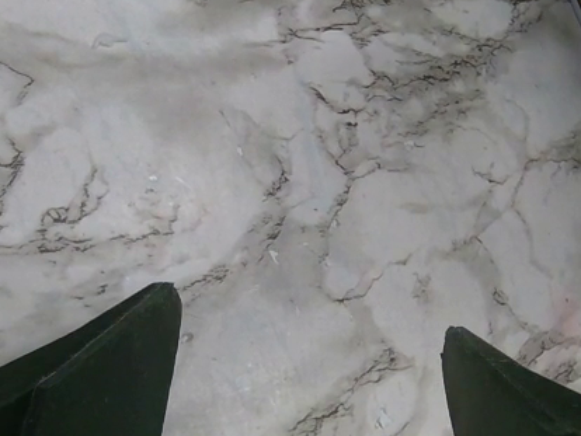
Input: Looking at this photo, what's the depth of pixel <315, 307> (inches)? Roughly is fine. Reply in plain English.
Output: The estimated depth of pixel <315, 307> from the camera is 9 inches.
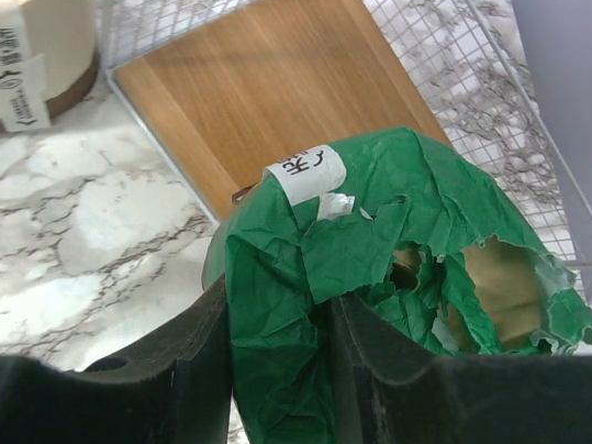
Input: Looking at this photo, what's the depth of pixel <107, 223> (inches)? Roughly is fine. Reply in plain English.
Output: The estimated depth of pixel <107, 223> from the camera is 10 inches.
